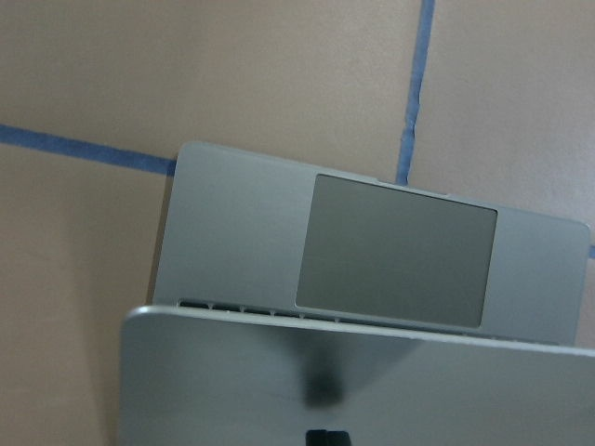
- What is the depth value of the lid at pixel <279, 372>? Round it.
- 6in
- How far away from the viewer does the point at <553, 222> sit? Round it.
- 13in
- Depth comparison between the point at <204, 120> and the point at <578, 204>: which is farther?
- the point at <578, 204>
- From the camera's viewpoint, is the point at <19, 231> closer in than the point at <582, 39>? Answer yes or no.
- yes
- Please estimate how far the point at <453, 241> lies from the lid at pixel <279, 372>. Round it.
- 7in
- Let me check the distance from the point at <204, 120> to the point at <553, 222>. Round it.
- 10in
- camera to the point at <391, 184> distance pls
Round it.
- 11in
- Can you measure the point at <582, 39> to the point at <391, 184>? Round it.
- 8in
